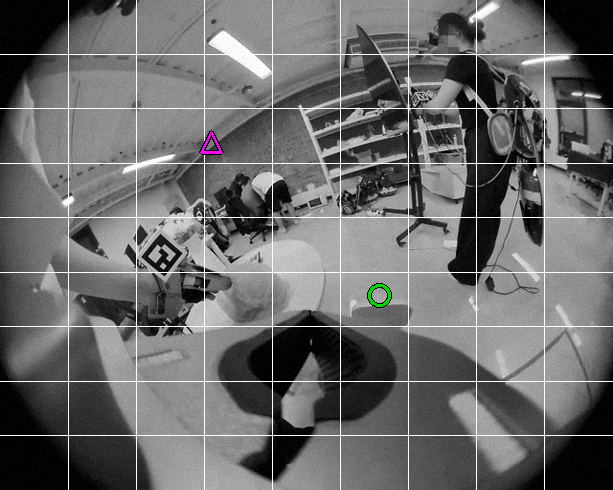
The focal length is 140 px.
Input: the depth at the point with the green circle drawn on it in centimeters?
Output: 100 cm
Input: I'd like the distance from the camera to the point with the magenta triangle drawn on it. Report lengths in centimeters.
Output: 292 cm
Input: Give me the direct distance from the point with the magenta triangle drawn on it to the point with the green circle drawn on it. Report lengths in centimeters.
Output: 474 cm
